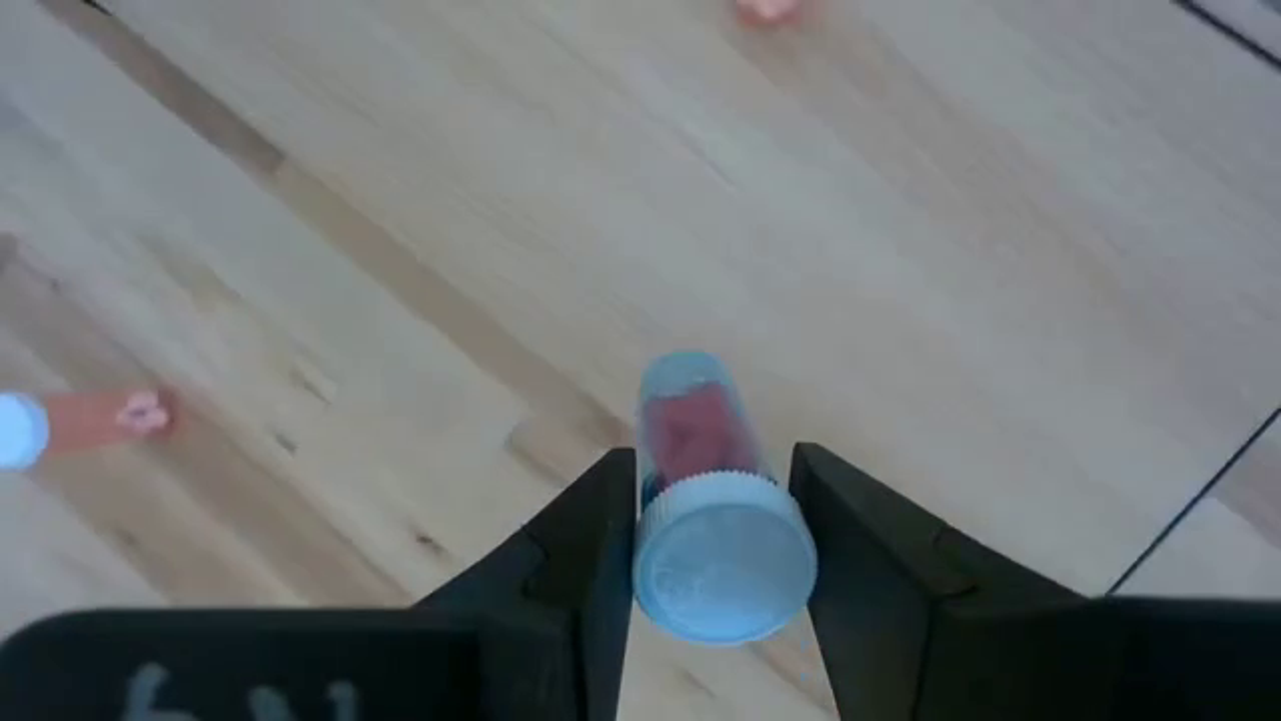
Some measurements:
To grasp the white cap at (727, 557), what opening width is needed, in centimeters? 2.3 cm
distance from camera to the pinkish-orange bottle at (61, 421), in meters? 0.236 m
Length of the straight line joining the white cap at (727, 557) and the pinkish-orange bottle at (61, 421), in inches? 10.7 in
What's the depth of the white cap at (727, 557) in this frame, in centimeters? 8.5 cm
